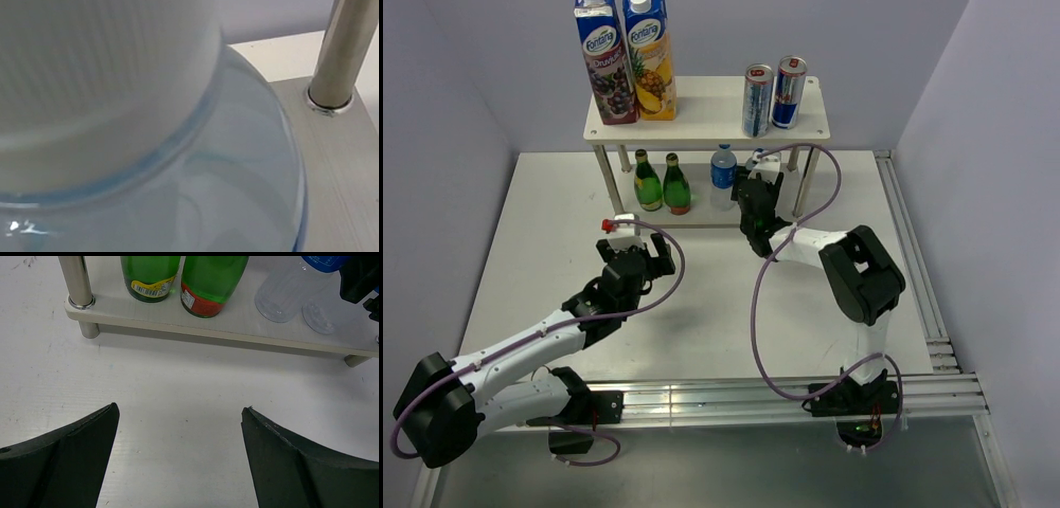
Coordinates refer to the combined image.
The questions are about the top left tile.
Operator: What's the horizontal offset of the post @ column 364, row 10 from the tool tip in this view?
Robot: 98 mm right
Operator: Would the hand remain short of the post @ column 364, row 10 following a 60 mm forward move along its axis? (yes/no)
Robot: yes
